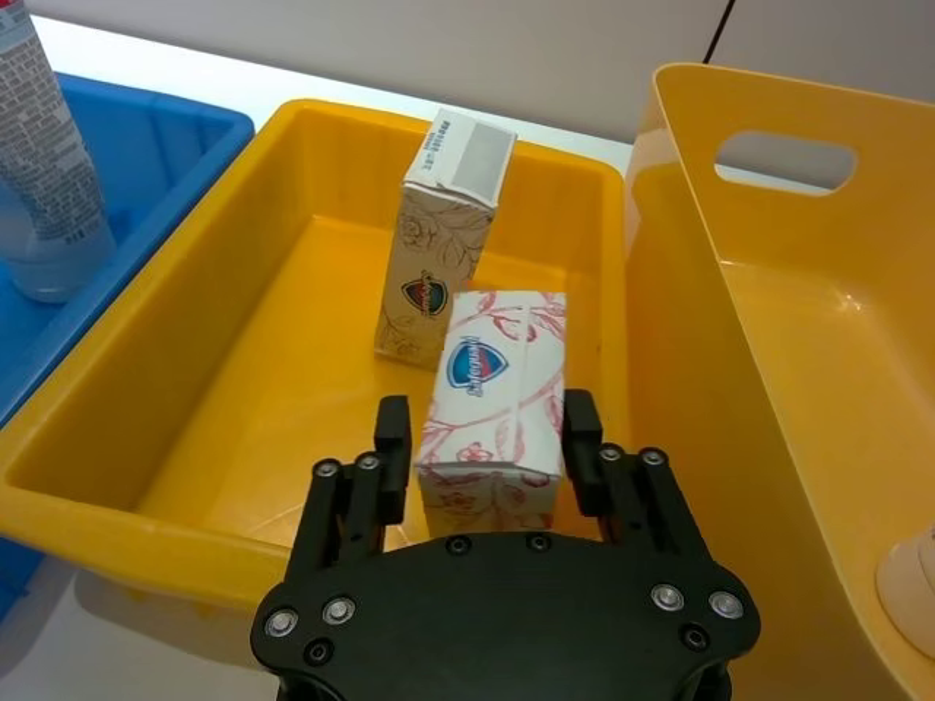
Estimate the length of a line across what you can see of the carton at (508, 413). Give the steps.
Real size ≈ 3.4 cm
Edges: (430, 411), (561, 415)
Size in the image = √((561 − 430)² + (415 − 411)²) = 131 px
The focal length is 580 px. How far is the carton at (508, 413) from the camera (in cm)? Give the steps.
Depth = focal length × real size / size in the image = 580 × 3.4 / 131 = 15.1 cm
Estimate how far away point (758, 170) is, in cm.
44.2
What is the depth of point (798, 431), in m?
0.289
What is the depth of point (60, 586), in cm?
19.6
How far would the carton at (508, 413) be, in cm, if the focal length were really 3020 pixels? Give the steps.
Depth = focal length × real size / size in the image = 3020 × 3.4 / 131 = 78.4 cm
